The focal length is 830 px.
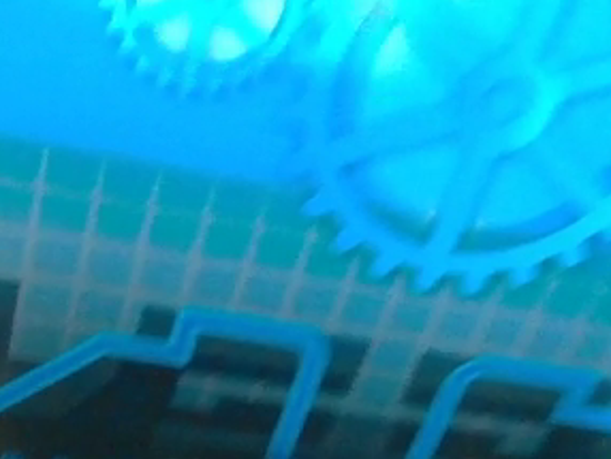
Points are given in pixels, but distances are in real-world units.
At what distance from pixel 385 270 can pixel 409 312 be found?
43 millimetres

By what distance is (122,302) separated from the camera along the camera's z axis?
578 mm

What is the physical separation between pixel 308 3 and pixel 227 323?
0.769 feet

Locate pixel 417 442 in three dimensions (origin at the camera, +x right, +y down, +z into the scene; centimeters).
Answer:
(8.8, 17.2, 69.4)

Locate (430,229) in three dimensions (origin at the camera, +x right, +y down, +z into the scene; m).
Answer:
(0.084, 0.000, 0.598)

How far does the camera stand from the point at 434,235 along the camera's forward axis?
601mm

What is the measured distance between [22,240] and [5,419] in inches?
6.29

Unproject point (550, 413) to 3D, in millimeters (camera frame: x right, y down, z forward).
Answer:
(192, 147, 704)

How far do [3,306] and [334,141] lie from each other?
0.255 m

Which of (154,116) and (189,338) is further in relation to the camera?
(189,338)

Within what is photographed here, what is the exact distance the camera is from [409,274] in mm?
613

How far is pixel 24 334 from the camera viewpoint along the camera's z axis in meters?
0.574

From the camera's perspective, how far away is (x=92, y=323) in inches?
22.90

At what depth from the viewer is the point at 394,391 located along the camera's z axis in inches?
26.14

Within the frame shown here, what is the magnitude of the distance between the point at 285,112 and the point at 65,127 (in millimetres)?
139

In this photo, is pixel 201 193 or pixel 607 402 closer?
pixel 201 193

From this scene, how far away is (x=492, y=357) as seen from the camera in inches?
26.16

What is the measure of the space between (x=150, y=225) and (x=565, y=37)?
0.941 ft

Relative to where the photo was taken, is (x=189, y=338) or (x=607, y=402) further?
(x=607, y=402)

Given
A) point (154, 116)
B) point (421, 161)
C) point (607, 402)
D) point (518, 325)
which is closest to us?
point (154, 116)

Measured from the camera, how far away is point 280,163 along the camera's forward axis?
550 millimetres

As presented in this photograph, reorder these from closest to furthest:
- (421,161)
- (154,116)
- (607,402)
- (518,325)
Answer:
(154,116), (421,161), (518,325), (607,402)

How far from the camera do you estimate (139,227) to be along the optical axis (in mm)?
552
